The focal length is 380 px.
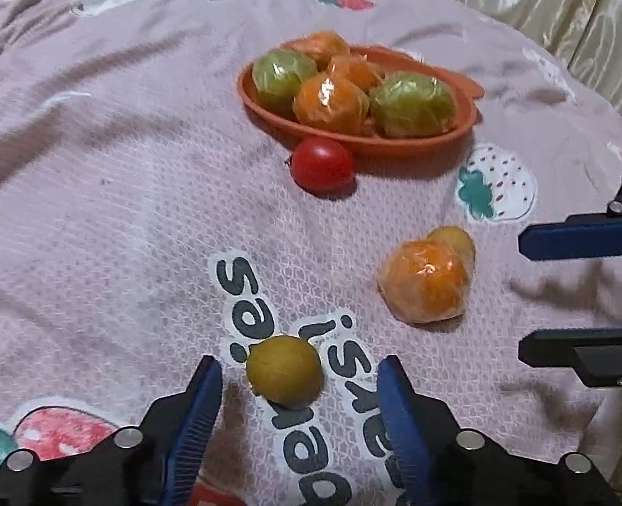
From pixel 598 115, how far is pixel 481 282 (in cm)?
36.0

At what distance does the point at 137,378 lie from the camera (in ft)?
0.408

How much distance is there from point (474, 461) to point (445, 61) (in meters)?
0.323

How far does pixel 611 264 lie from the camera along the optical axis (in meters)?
0.193

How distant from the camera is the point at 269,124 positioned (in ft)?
0.715

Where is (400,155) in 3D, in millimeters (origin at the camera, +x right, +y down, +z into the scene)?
(50, -55, 204)

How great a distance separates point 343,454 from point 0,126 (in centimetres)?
25.7

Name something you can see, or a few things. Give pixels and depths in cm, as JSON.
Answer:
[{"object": "pink bedspread", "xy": [51, 226], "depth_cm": 15.3}, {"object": "small yellow-green fruit", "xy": [284, 379], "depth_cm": 12.5}]

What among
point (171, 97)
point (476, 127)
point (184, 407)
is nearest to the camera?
point (184, 407)

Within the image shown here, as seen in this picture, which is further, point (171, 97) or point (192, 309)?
point (171, 97)

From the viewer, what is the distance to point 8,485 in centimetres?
4.8

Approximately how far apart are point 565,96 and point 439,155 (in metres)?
0.279

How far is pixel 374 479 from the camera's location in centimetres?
11.5

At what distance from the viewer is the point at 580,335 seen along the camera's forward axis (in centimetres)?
9.6

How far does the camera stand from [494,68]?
30.6 centimetres

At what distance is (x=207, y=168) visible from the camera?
18.9 cm

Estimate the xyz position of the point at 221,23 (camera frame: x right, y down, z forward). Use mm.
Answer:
(-77, -205, 288)

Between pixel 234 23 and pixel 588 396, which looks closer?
pixel 588 396
